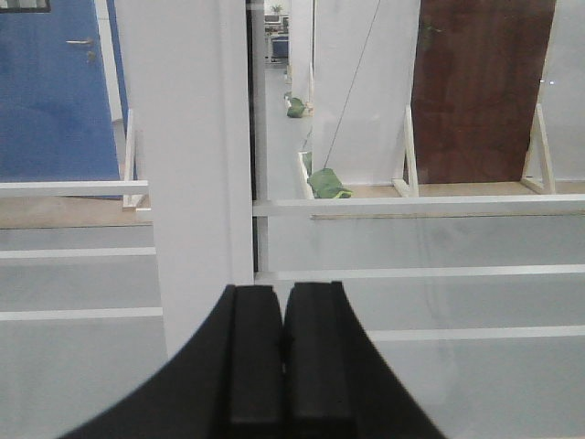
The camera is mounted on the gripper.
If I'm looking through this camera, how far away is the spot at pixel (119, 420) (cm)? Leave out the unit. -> 6.7
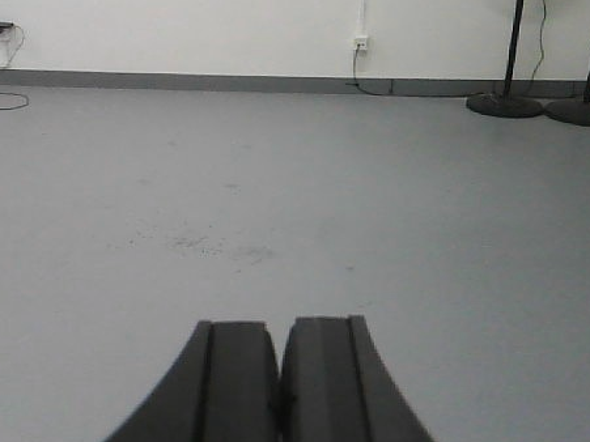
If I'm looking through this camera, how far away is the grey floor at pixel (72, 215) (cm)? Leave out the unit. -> 218.4
